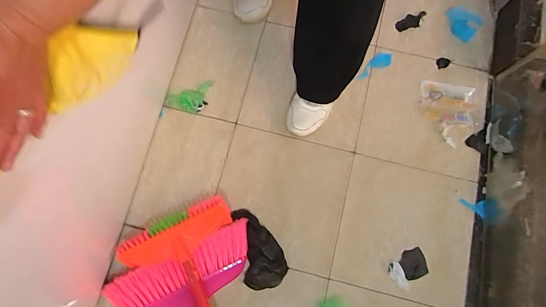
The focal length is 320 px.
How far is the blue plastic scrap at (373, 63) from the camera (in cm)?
83.3
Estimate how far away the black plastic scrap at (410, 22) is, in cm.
85.2
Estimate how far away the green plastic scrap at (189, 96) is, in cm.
79.9
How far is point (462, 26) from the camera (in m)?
0.831
